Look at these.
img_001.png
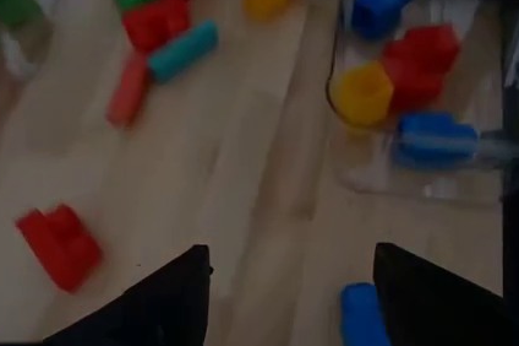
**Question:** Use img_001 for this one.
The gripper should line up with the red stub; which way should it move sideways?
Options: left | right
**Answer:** left

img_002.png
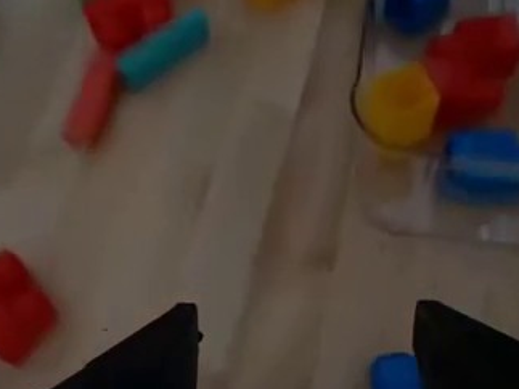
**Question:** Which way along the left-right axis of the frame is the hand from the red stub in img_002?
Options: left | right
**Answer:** right

